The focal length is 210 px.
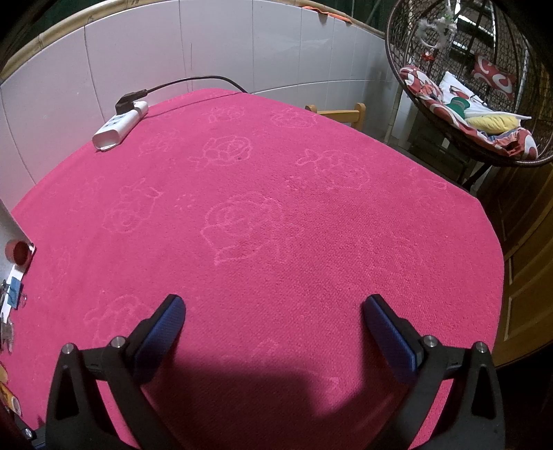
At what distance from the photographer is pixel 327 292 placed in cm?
12.2

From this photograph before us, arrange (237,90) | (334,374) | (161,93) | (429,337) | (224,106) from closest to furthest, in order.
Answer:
(429,337)
(334,374)
(224,106)
(161,93)
(237,90)

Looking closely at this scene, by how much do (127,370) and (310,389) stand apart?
87 mm

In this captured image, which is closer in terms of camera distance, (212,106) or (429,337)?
(429,337)

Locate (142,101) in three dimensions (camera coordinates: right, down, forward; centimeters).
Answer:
(-23.7, -23.6, 27.3)

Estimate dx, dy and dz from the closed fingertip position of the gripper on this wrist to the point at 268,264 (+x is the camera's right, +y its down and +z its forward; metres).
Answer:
(-0.005, -0.017, 0.003)

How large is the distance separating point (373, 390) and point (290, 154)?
210 millimetres

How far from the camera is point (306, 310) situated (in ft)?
0.379

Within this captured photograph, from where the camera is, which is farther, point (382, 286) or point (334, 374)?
point (382, 286)

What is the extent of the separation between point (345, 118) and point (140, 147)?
0.562 meters

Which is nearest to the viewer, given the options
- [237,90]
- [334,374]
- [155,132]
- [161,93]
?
[334,374]

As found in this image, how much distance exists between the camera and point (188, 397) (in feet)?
0.266

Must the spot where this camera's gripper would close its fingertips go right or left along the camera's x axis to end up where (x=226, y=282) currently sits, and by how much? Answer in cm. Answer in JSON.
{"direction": "left", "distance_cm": 3.0}

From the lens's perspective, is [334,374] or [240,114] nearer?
[334,374]

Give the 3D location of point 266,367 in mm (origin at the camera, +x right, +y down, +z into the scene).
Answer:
(-4, 70, 95)

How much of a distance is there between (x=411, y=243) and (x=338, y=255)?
0.067 m

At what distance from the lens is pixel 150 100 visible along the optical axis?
0.314 metres

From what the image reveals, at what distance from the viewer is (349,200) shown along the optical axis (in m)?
0.169

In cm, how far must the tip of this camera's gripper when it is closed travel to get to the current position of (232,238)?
4.6

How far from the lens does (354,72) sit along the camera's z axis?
73.9cm

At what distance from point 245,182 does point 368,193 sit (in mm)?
110

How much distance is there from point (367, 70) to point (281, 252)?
120.5 cm

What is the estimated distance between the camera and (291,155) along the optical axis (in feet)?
0.672

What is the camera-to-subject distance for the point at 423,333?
10.1 cm

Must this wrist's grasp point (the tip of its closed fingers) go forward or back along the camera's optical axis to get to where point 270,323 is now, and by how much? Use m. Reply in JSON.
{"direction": "back", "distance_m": 0.018}

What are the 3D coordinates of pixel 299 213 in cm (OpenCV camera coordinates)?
(1.9, -1.4, 15.9)

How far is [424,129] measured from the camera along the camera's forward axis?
137.4cm
